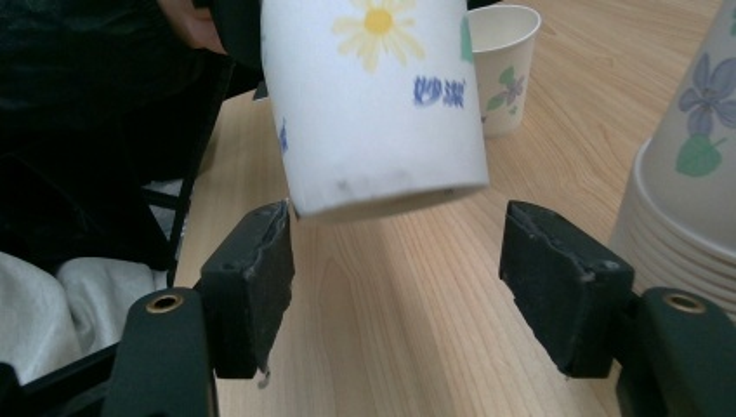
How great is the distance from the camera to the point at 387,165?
0.280 ft

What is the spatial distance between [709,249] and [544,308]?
0.067 m

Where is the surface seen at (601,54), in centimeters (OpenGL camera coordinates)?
(21.8, 14.3, -34.9)

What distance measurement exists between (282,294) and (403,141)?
4.4 centimetres

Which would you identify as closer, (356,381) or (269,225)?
(269,225)

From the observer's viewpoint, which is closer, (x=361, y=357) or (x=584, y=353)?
(x=584, y=353)

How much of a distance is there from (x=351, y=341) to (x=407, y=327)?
1.32 inches

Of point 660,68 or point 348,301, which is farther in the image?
point 660,68

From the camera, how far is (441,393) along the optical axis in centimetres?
18.8

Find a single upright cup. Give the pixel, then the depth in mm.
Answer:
[504,66], 259 mm

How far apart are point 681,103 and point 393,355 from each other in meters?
0.168

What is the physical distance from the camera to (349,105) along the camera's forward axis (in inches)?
3.40

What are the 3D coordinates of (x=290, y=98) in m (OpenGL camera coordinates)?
(-0.019, 0.027, -0.093)

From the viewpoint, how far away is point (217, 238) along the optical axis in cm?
31.5

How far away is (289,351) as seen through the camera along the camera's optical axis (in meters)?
0.227

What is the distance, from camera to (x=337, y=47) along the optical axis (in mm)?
86

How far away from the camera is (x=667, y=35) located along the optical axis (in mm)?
341

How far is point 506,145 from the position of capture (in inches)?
11.76
